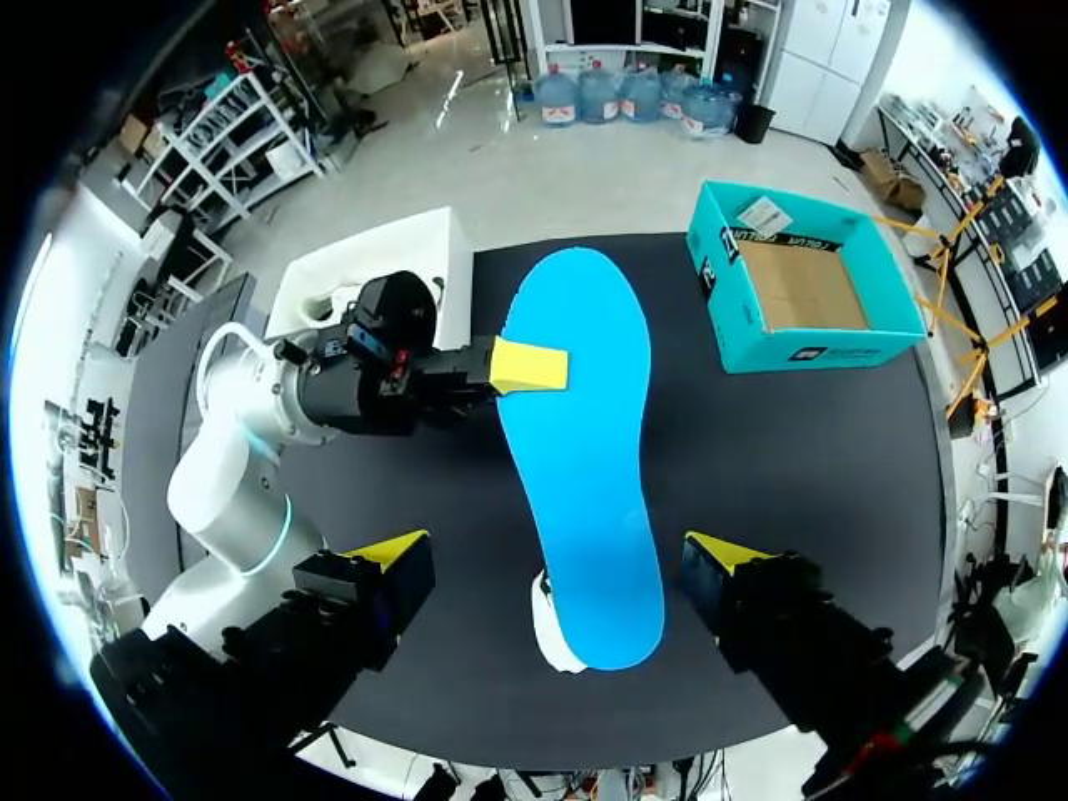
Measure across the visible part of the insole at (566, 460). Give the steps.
Physical size ≈ 6.6 cm
Edges: (514, 463), (639, 456)
Apparent size = sqrt((639 - 514)^2 + (463 - 456)^2) = 125 px
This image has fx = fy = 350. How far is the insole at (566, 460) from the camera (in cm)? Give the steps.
Depth = focal length * physical size / apparent size = 350 * 6.6 / 125 = 18.5 cm
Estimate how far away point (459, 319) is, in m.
0.514
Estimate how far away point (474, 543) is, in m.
0.490
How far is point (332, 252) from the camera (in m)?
0.501
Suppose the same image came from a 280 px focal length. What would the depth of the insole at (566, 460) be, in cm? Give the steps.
Depth = focal length * physical size / apparent size = 280 * 6.6 / 125 = 14.8 cm
